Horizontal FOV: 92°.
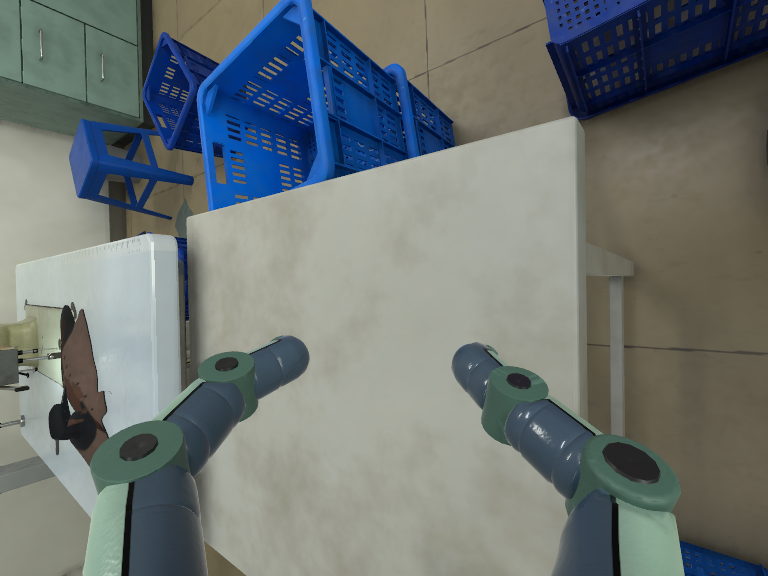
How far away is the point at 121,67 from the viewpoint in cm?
212.1

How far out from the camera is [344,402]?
1.335ft

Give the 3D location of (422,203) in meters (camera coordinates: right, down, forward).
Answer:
(0.035, -0.077, 0.341)

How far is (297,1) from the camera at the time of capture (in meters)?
0.620

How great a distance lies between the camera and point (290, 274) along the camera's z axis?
0.459 metres

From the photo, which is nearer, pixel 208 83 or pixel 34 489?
pixel 208 83

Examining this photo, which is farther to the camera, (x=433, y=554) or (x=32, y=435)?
(x=32, y=435)

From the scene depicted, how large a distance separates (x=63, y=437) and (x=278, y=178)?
2.265 ft

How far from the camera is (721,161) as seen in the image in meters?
0.726

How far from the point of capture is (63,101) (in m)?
1.960

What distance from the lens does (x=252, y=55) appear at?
29.07 inches

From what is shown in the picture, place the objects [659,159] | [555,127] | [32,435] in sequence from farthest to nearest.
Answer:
1. [32,435]
2. [659,159]
3. [555,127]

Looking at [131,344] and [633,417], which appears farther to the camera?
[633,417]

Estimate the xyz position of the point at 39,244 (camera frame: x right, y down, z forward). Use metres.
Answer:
(-2.117, -0.267, 2.288)

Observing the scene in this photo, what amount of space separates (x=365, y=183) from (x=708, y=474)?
0.904 m

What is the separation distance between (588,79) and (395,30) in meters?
0.714

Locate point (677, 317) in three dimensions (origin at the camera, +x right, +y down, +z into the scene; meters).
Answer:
(0.609, 0.061, 0.773)

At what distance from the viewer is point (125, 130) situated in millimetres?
1913

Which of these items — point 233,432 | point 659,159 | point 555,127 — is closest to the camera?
point 555,127

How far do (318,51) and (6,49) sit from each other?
2.151 meters

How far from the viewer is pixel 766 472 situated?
698 millimetres

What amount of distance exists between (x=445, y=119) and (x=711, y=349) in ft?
2.687

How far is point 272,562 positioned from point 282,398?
0.226 meters
